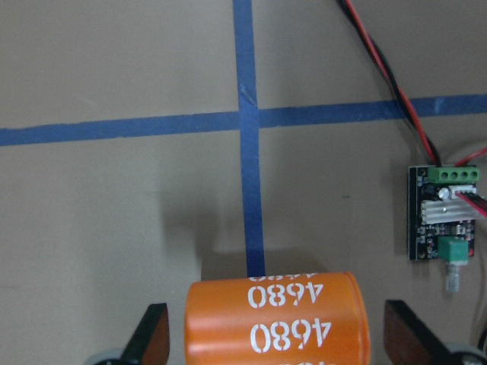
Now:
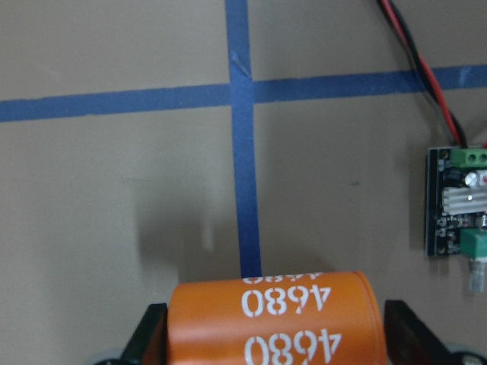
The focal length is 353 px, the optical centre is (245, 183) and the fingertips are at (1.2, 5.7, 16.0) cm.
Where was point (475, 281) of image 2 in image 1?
[451, 282]
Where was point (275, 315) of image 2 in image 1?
[276, 307]
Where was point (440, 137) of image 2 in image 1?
[418, 157]
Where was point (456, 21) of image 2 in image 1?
[430, 59]
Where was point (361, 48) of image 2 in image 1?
[350, 82]
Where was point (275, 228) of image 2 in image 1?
[277, 235]
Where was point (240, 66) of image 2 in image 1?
[248, 97]
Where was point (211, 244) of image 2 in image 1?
[222, 248]
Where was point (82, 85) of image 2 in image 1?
[114, 112]
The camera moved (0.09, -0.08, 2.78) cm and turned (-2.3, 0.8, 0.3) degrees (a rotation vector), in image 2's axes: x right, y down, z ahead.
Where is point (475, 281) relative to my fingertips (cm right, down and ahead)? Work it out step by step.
In image 1: (451, 282)
Lens distortion: small
Corrected for the turn = (451, 282) rotated by (2.3, -0.8, -0.3) degrees = (443, 265)
Disparity in x = 443 - 475 = -32 px
Pixels from centre = 443 - 245 = 198 px
Depth = (focal length * move right - pixels from centre * move ahead) / disparity = (353 * 0.09 - 198 * 2.78) / (-32) = (31.77 - 550.44) / (-32) = -518.67 / (-32) = 16.2 cm
Right of the camera = (x - centre x) * depth / focal length = (475 - 245) * 16.2 / 353 = 10.6 cm
Down from the camera = (y - centre y) * depth / focal length = (281 - 183) * 16.2 / 353 = 4.5 cm
Offset = (right, down, depth) - fingertips = (10.6, 4.5, 16.2) - (1.2, 5.7, 16.0) = (9.4, -1.2, 0.2) cm
Between the fingers? no
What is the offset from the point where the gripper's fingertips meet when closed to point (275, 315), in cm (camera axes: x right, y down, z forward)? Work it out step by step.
In image 1: (276, 307)
Lens distortion: small
Corrected for the turn = (276, 307) rotated by (2.3, -0.8, -0.3) degrees = (271, 291)
Disparity in y = 291 - 315 = -24 px
Pixels from centre = 291 - 183 = 108 px
Depth = (focal length * move down - pixels from centre * move ahead) / disparity = (353 * (-0.08) - 108 * 2.78) / (-24) = (-28.24 - 300.24) / (-24) = -328.48 / (-24) = 13.7 cm
Right of the camera = (x - centre x) * depth / focal length = (275 - 245) * 13.7 / 353 = 1.2 cm
Down from the camera = (y - centre y) * depth / focal length = (315 - 183) * 13.7 / 353 = 5.1 cm
Offset = (right, down, depth) - fingertips = (1.2, 5.1, 13.7) - (1.2, 5.7, 16.0) = (0.0, -0.6, -2.3) cm
Between the fingers? yes
